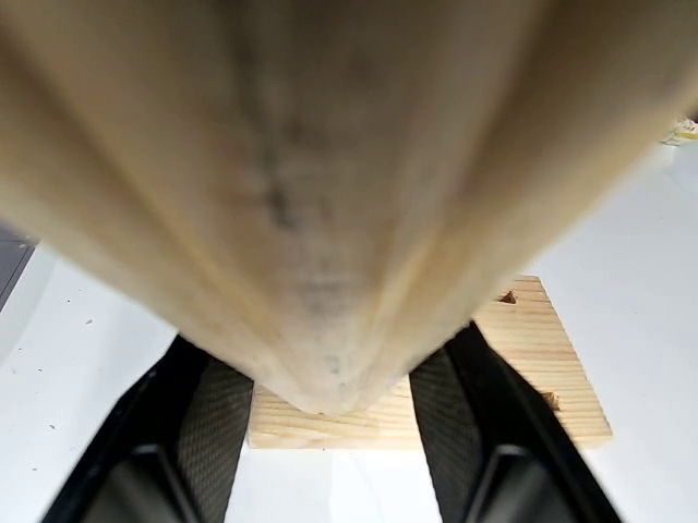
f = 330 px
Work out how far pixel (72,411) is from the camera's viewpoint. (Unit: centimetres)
19.5 cm
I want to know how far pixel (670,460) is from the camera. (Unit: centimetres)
21.4 cm
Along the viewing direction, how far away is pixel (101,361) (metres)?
0.214 m
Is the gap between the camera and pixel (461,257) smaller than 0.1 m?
Yep
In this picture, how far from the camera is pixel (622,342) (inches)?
10.5 in
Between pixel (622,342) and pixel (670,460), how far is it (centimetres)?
8.7 cm
